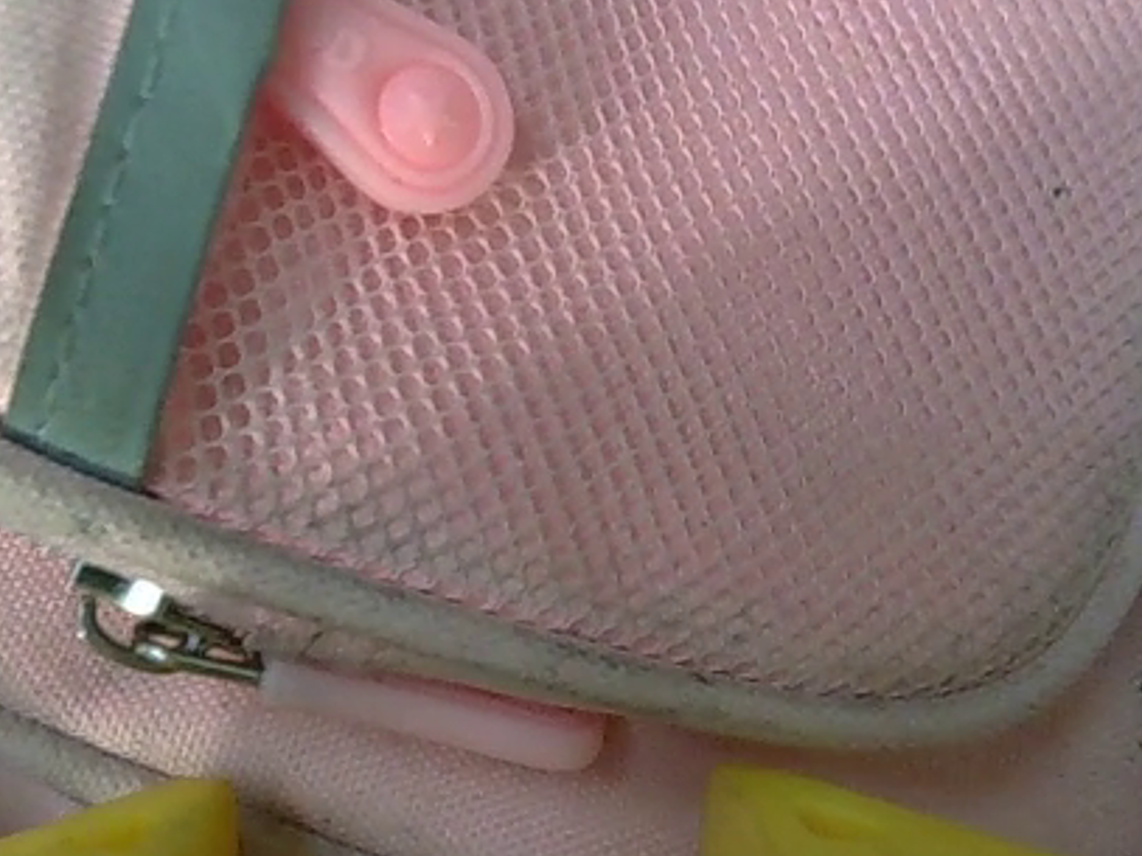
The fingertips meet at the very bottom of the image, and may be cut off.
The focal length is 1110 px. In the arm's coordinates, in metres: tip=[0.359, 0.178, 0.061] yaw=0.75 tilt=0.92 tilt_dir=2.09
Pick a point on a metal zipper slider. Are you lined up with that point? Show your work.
Metal zipper slider: pixel (161, 632)
Spot straight below the gripper: (469, 830)
Offset right in the picture ≈ -0.027 m
Offset up in the picture ≈ 0.015 m
Picture right, in the arm's axes = (cos(yaw), sin(yaw)) = (cos(0.75), sin(0.75)) = (0.732, 0.682)
Picture up, in the arm's axes = (-sin(yaw), cos(yaw)) = (-0.682, 0.732)
Move = offset right × picture right + offset up × picture up = -0.027 × (0.732, 0.682) + 0.015 × (-0.682, 0.732) = (-0.030, -0.007) m
New position = tip + move = (0.359, 0.178) + (-0.030, -0.007) = (0.329, 0.171) m
Distance to move = √((-0.030)² + (-0.007)²) = 0.031 m
Lined up (within 0.02 m)? 0.031 ≥ 0.02, so no
